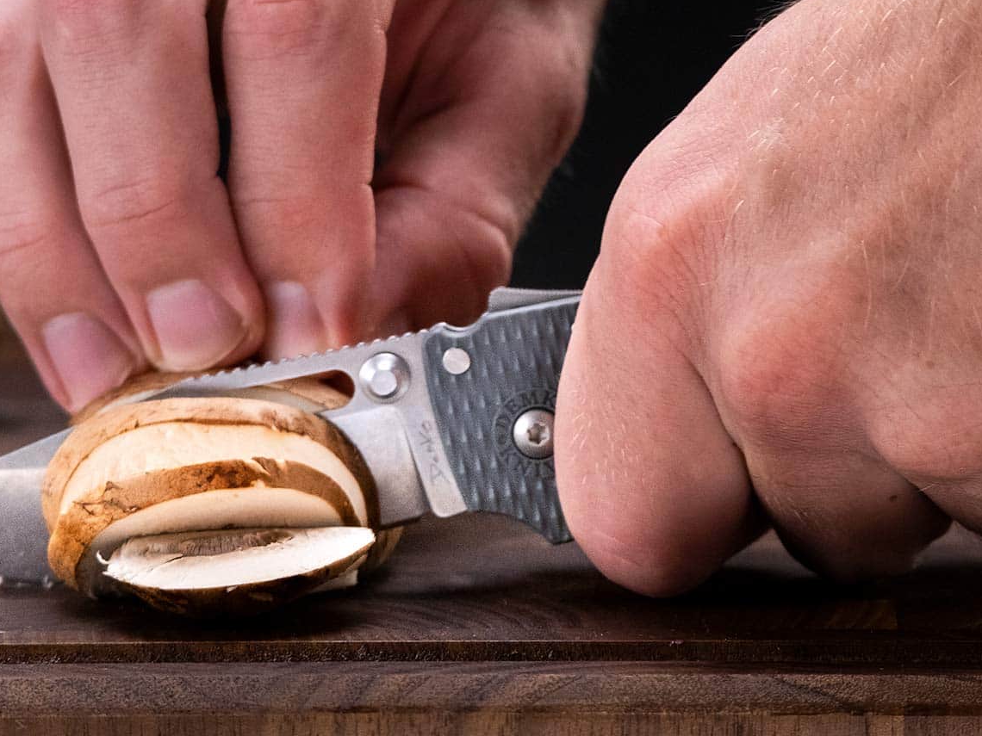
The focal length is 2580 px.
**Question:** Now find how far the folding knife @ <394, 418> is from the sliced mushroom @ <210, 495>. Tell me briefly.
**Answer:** Looks like 4.0 cm.

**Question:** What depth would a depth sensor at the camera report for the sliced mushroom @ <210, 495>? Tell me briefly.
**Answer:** 37.4 cm, roughly.

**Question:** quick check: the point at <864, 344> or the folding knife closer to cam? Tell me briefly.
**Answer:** Should be the point at <864, 344>.

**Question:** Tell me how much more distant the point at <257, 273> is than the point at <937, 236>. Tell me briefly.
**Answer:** By about 9.2 cm.

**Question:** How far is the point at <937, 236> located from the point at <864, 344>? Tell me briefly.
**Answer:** About 2.0 cm.

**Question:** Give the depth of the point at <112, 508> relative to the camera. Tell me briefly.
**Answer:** I'd estimate 37.3 cm.

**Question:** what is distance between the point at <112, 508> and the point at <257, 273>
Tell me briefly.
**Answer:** Estimated: 6.8 cm.

